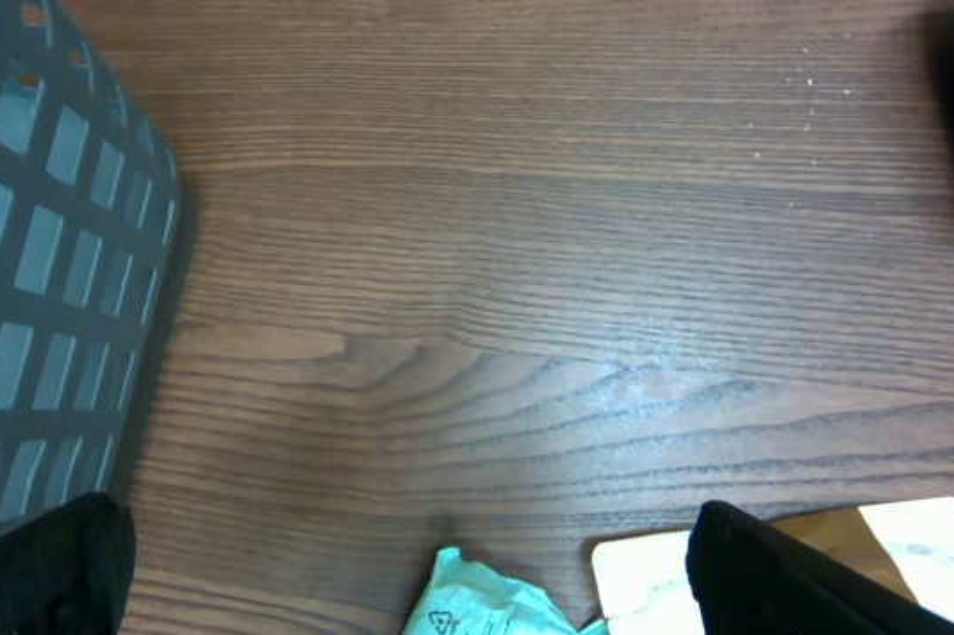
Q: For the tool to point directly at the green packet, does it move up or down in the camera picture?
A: down
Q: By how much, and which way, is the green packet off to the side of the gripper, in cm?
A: right: 3 cm
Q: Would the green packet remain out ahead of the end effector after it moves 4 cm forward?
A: yep
